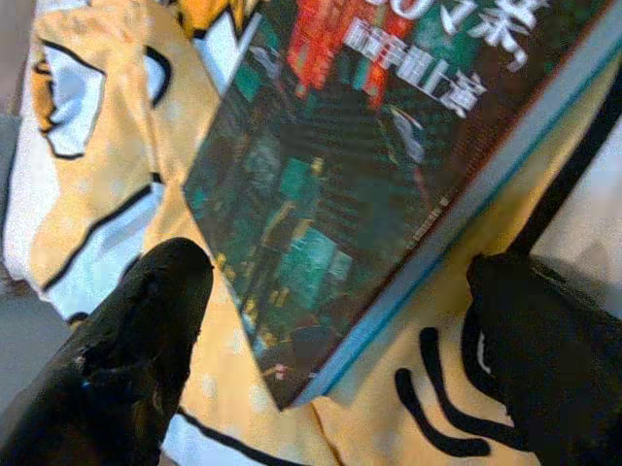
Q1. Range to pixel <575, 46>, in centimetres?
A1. 7.2 centimetres.

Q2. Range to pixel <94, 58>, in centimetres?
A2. 29.5 centimetres.

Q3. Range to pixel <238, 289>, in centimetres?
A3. 15.8 centimetres.

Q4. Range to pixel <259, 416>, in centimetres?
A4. 16.5 centimetres.

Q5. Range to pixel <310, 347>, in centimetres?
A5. 12.2 centimetres.

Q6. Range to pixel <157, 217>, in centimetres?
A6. 21.5 centimetres.

